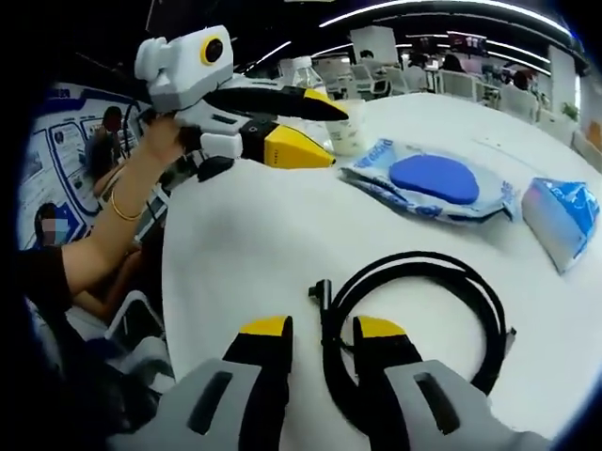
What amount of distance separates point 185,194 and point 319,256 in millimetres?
372

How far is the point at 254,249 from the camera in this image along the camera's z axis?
7.83 inches

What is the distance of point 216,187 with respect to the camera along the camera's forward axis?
1.124 feet

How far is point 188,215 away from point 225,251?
15.7 centimetres

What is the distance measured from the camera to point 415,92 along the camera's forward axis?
83.95 inches

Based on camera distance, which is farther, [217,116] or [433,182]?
[433,182]

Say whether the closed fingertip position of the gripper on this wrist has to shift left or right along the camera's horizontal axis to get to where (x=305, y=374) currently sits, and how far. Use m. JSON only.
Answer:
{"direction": "left", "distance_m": 0.020}

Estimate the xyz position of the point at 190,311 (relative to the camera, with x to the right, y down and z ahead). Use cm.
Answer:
(-12.7, 8.2, 15.6)

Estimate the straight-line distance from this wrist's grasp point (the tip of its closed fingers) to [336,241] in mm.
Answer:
71

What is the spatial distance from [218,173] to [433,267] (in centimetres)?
43.3

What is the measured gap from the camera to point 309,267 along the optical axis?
0.169 metres

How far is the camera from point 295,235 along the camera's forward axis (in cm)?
20.1

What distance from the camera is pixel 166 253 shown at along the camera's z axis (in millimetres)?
234

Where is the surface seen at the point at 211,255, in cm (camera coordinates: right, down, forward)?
(-12.5, 3.1, 20.8)

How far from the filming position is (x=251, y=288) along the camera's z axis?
0.164 m

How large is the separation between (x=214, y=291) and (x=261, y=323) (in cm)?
10.5

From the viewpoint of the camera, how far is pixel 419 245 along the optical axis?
0.157 m

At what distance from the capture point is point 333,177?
264 millimetres

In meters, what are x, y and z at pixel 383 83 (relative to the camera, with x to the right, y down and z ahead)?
(1.094, -2.445, 2.550)

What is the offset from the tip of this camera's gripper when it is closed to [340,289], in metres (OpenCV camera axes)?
(0.005, -0.012, 0.008)

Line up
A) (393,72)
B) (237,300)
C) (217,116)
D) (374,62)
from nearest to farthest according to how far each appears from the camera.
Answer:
(217,116), (237,300), (393,72), (374,62)

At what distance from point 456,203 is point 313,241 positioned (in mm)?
149

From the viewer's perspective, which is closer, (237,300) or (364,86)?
(237,300)

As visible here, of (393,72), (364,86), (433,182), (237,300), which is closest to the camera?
(237,300)

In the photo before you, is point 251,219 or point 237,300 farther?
point 251,219

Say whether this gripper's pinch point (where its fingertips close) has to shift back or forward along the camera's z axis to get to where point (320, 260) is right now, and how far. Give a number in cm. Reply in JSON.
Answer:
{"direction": "forward", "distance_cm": 4.4}

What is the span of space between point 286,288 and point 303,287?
1.5 centimetres
